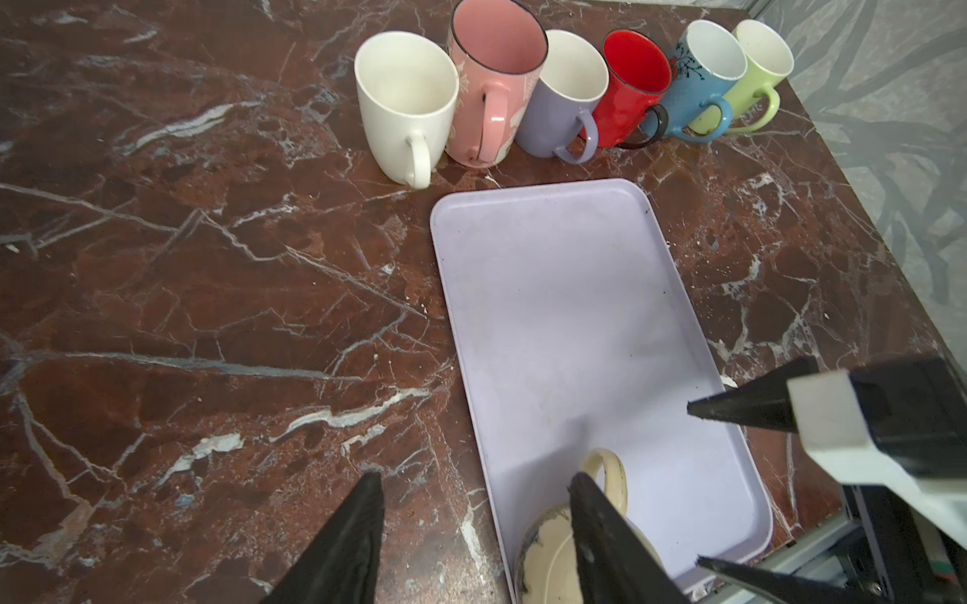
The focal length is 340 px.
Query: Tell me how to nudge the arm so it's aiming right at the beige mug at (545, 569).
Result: 43 mm to the right; 154 mm down
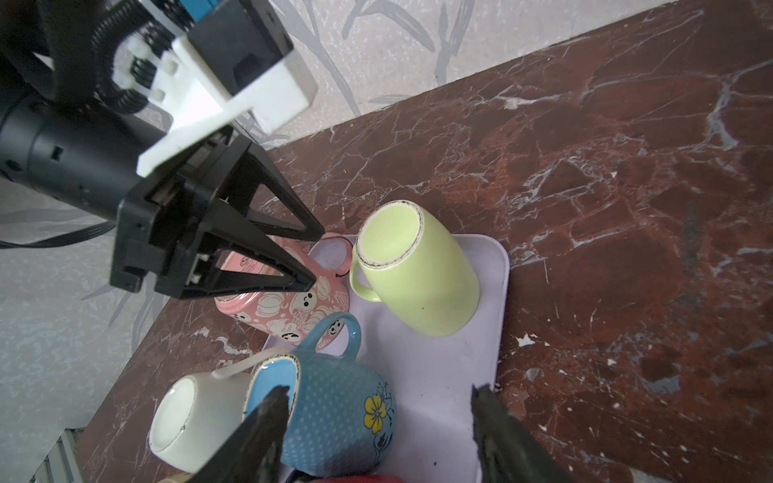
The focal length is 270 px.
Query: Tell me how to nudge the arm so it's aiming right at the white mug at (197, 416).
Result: 139 mm to the left; 123 mm down
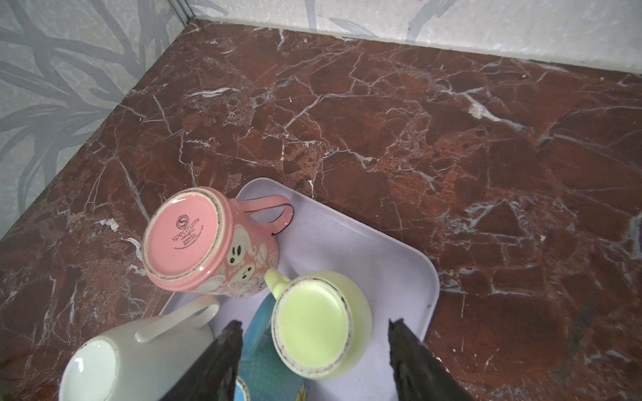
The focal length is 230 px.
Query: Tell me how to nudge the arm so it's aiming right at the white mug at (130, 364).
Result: 144 mm to the left; 103 mm down
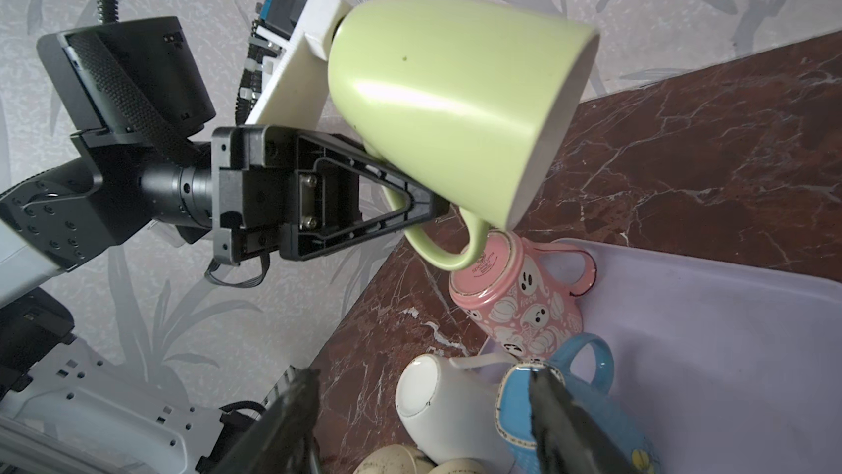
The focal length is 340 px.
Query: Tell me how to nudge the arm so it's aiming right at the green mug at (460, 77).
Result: 16 mm to the right; 68 mm up
